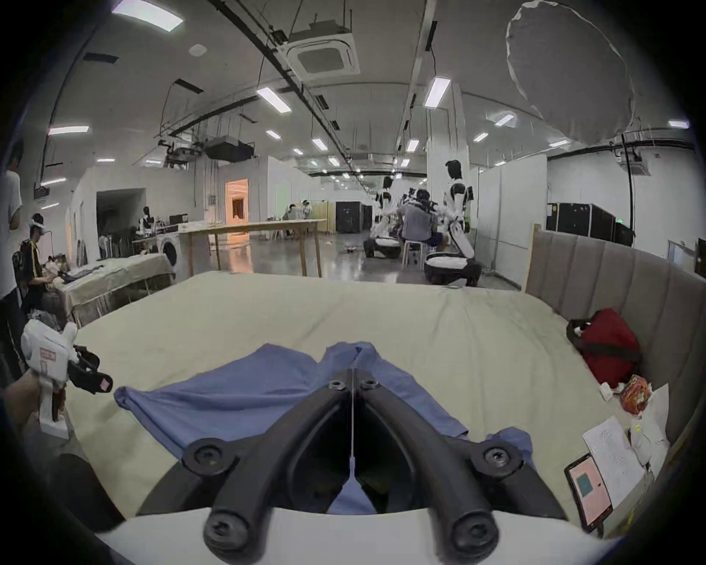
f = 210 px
How much farther away does the spot at pixel column 207, row 173 sit than the spot at pixel column 514, row 280? Tell me briefly.
Roughly 345 cm.
Estimate the distance from the camera to the spot at pixel column 418, row 243. Answer in a sentence.
It's 308 cm away.
How long would a straight line from the spot at pixel column 418, row 243 to the spot at pixel column 185, row 301 be? Answer in a sentence.
They're about 301 cm apart.
Estimate the distance from the camera to the spot at pixel column 257, row 191. Tell me briefly.
Somewhere near 631 cm.
Which lies at the greater depth: the spot at pixel column 265, row 407 or the spot at pixel column 325, row 254? Tell me briefly.
Farther: the spot at pixel column 325, row 254
What is the depth value of the spot at pixel column 185, row 301? Tell me briefly.
Roughly 75 cm.
If I drew a straight line from the spot at pixel column 514, row 280 to the spot at pixel column 257, row 191, how long would it be? Tell me briefly.
Roughly 751 cm in a straight line.
